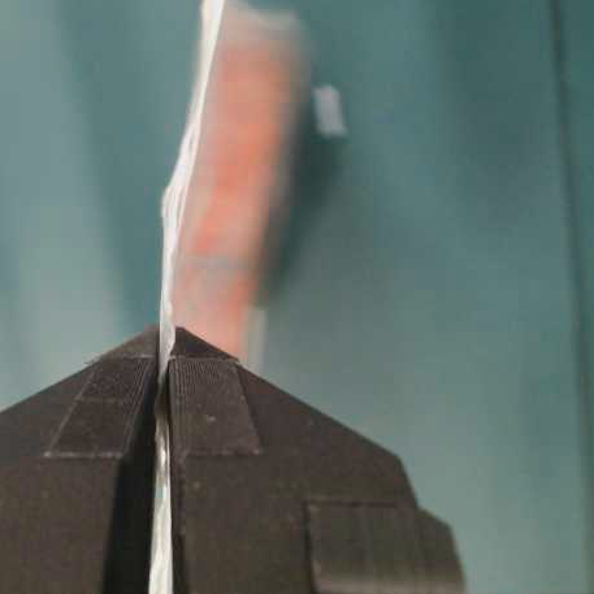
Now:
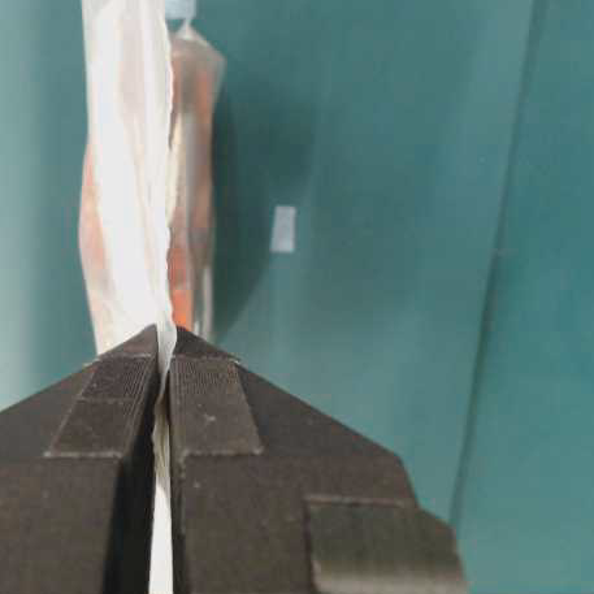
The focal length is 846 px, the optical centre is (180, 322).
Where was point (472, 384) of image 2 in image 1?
[575, 237]
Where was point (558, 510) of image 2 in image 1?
out of view
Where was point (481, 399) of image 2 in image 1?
[590, 252]
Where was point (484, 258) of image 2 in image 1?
[551, 99]
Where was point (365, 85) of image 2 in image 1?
out of view
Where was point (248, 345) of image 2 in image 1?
[326, 248]
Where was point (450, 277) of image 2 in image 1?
[519, 129]
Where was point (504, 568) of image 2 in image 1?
out of view
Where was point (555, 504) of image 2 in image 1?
out of view
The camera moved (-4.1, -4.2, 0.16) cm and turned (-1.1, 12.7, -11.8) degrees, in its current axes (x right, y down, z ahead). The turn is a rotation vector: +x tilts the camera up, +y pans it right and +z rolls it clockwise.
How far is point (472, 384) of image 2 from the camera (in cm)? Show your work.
In image 1: (575, 237)
Lens distortion: small
With the camera's turn undone = (575, 237) rotated by (1.1, -12.7, 11.8) degrees = (376, 286)
Disparity in y = 286 − 384 = -98 px
Pixels from centre = 286 − 322 = -36 px
Depth = (focal length × move down − pixels from centre × move ahead) / disparity = (846 × (-4.2) − (-36) × 0.16) / (-98) = (-3553.2 − (-5.76)) / (-98) = -3547.44 / (-98) = 36.2 cm
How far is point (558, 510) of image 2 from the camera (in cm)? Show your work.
In image 1: out of view, so can't triangulate
Depth by eye ≈ 38.5 cm
